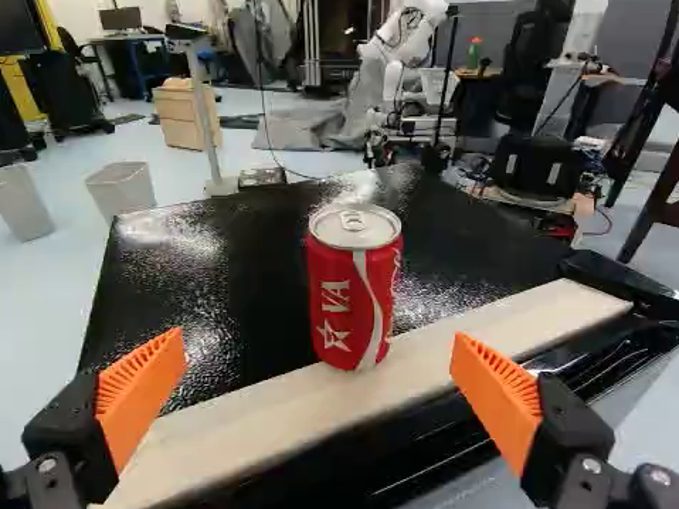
Query: From this vantage point, how far off is the pale strip at x=224, y=444? Reply in plain English.
Result: I'd say 0.20 m.
Query: Check: the spot at x=433, y=13 nearer than 0.98 m to camera? Answer yes or no.
Result: No.
Query: Which of the spot at x=489, y=20 and the spot at x=78, y=0 is the camera farther from? Reply in plain English.
Result: The spot at x=78, y=0, by depth.
Query: Roughly how far is the pale strip at x=224, y=444 from the spot at x=403, y=135 in the actual scene? Reply in plain English.
Result: 2.32 m
Query: For this image, determine the depth of the spot at x=458, y=440. Reply in plain English.
Result: Looks like 0.22 m.
